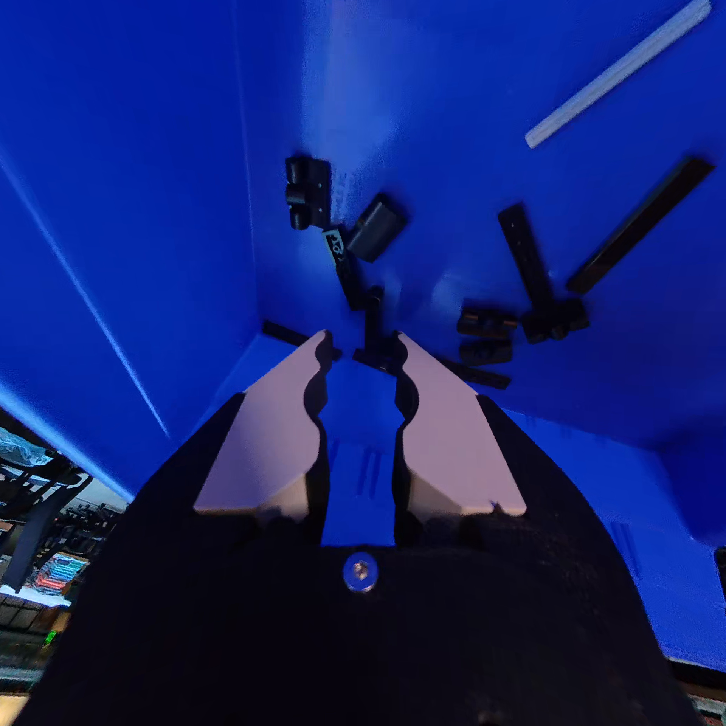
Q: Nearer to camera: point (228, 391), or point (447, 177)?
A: Point (447, 177).
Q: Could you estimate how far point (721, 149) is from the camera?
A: 89mm.
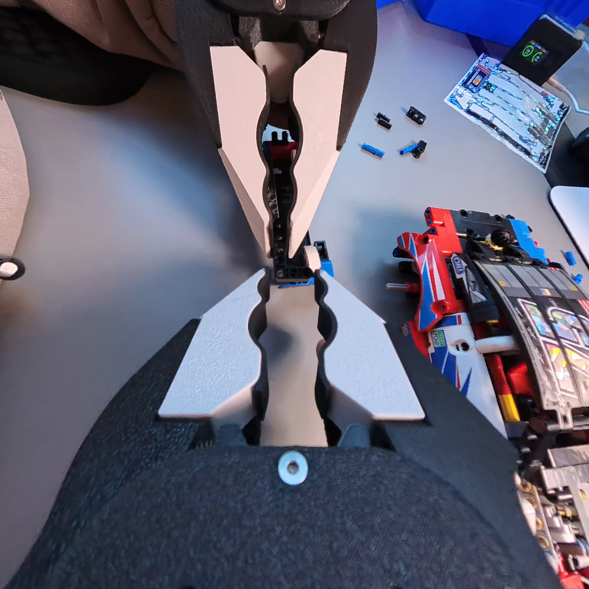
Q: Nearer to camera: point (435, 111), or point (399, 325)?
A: Point (399, 325).
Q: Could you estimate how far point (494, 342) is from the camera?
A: 135mm.
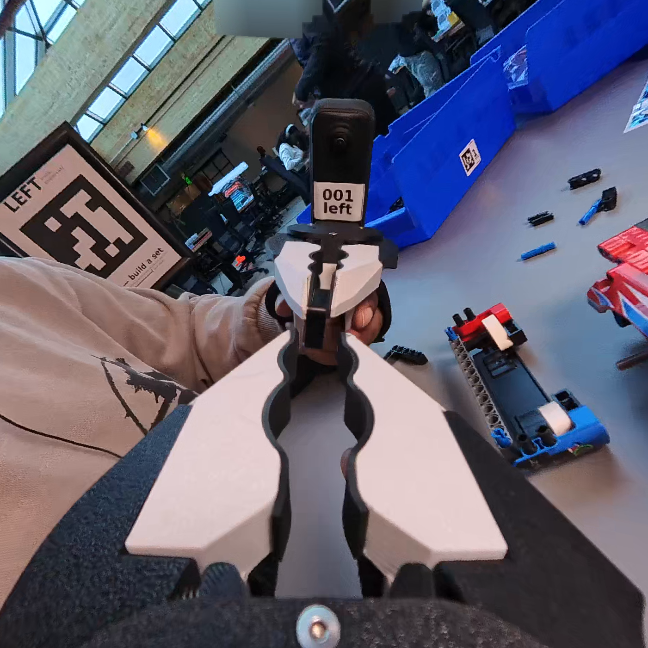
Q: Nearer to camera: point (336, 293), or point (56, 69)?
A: Point (336, 293).
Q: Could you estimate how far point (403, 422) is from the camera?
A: 88mm.
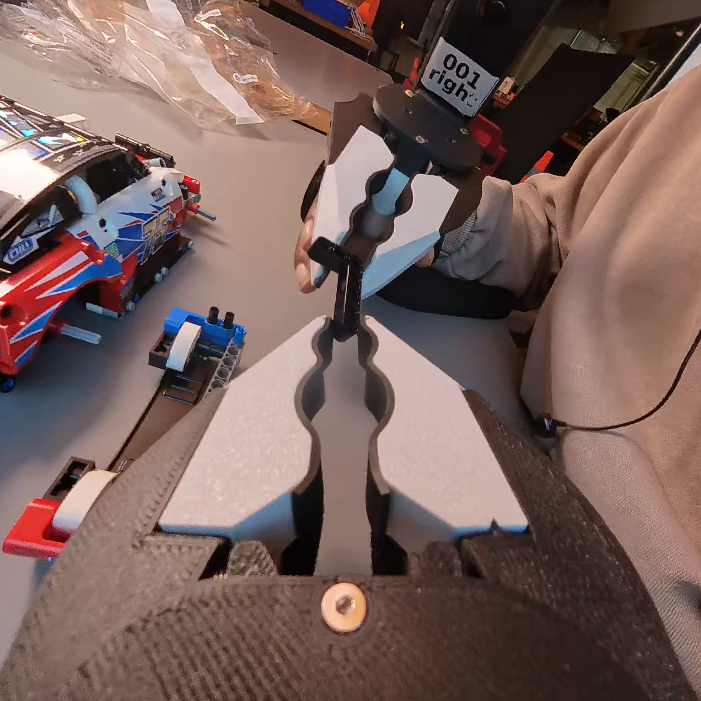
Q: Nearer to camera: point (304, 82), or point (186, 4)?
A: Point (186, 4).
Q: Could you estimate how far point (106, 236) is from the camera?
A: 184mm.
